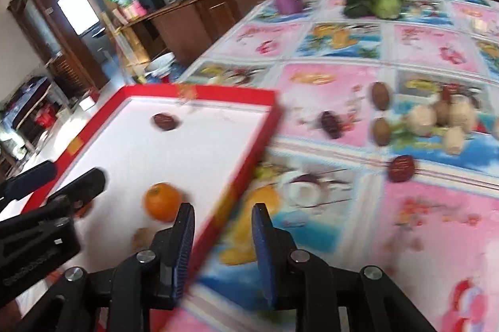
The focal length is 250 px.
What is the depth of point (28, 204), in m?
0.25
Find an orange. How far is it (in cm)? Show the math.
Pixel: (162, 199)
Opposite edges: (153, 218), (170, 184)
Size in the image = √((170 − 153)² + (218 − 184)²) = 38 px
True size ≈ 3.0 cm
Depth = focal length × true size / size in the image = 250 × 3.0 / 38 = 19.7 cm
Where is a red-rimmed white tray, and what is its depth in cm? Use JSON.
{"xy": [210, 154], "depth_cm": 23.5}
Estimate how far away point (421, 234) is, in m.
0.11
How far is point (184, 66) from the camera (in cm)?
164.9
